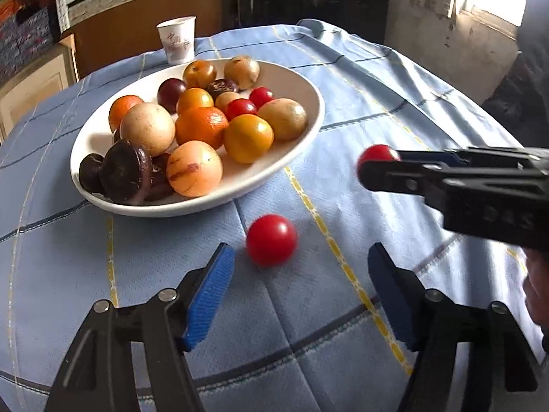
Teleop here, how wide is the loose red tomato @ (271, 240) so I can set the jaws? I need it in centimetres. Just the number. 3.0
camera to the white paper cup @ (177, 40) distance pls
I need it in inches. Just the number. 13.1
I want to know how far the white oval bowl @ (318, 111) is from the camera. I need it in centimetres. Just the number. 20.0
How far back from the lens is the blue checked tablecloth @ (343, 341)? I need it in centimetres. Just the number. 11.7
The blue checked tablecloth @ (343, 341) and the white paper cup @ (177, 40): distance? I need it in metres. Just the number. 0.471
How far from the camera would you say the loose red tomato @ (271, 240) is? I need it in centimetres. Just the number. 13.2
